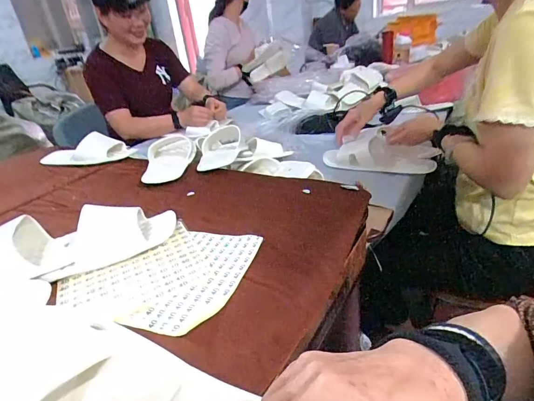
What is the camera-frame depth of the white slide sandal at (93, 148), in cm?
85.6
